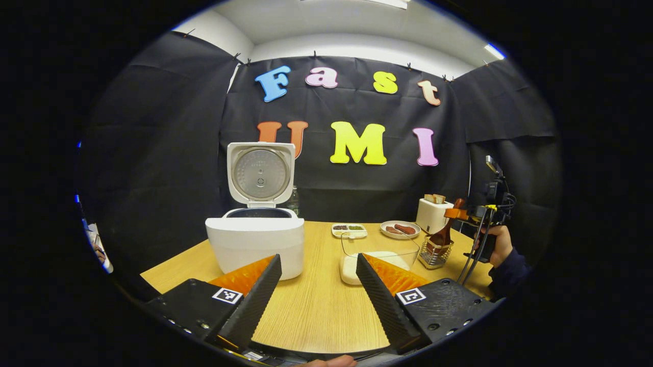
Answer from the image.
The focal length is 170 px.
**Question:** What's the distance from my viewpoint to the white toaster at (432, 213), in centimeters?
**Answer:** 60.7 centimeters

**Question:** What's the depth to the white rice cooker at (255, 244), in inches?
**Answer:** 11.3 inches

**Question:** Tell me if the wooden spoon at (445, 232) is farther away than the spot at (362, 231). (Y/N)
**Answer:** N

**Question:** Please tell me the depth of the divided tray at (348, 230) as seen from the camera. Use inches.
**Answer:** 27.7 inches

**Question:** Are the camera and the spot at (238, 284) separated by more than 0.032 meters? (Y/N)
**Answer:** Y

